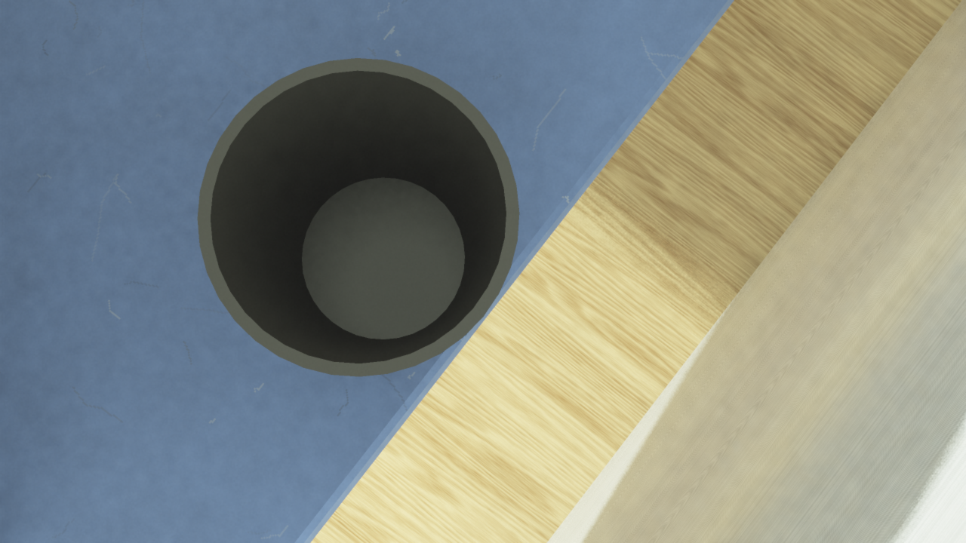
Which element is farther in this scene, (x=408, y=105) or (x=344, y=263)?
(x=344, y=263)

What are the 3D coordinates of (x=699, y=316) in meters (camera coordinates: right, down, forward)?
(0.145, 0.030, 1.047)

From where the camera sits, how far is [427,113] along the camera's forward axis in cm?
38.1

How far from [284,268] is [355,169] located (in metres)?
0.035

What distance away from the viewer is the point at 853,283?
0.558 m

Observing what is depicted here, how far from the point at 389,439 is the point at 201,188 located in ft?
0.405

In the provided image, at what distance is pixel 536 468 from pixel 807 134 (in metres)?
0.290

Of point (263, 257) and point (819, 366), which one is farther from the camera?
point (819, 366)

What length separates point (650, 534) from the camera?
0.582 metres

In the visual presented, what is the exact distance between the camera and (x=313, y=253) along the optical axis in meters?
0.441

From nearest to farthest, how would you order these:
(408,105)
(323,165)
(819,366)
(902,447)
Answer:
1. (902,447)
2. (408,105)
3. (323,165)
4. (819,366)

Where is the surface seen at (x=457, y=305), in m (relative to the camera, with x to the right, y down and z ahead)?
(-0.007, 0.009, 0.410)

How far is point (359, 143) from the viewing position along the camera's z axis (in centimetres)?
41.4

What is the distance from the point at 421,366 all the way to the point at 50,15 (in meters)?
0.148

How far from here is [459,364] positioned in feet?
3.428

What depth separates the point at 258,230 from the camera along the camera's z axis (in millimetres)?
399

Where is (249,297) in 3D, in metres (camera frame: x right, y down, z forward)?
(-0.055, 0.006, 0.372)

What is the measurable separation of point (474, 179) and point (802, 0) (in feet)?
2.398

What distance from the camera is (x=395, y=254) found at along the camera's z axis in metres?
0.441

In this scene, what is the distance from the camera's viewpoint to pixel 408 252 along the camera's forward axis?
0.441 m

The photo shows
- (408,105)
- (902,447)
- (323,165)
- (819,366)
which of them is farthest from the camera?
(819,366)

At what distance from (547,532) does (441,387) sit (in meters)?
0.118

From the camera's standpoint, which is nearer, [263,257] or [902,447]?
[902,447]
